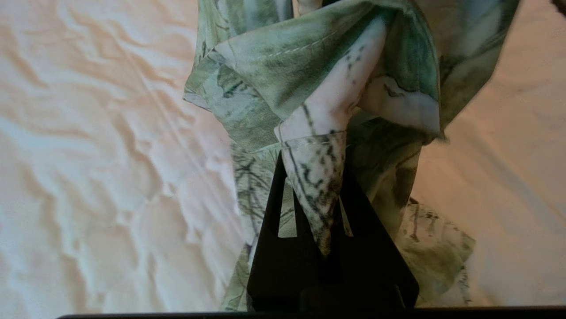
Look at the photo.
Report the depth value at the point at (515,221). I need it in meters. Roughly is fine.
0.34 m

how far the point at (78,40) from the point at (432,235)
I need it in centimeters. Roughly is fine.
52 cm

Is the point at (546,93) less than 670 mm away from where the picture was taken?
Yes

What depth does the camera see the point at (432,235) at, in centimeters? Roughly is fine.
32 cm

